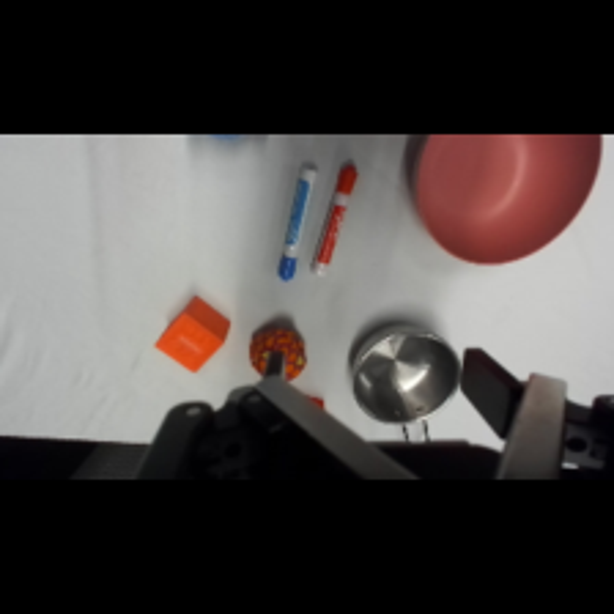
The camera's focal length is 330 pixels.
### Guess how far pixel (x=319, y=193) is from the lens.
36.8 cm.

### Please report the distance between the lens and the blue marker at (x=297, y=220).
36.3 cm.

### Need the closer of the pink bowl at (x=500, y=193) and pixel (x=434, y=357) to the camera.
The pink bowl at (x=500, y=193).

### is pixel (x=302, y=198) nearer to camera compared to pixel (x=17, y=423)
Yes.

### So how far is the red marker at (x=333, y=217) from the pink bowl at (x=500, y=193)?
19.4 cm.

### Say the depth of pixel (x=302, y=349).
40.8 cm.

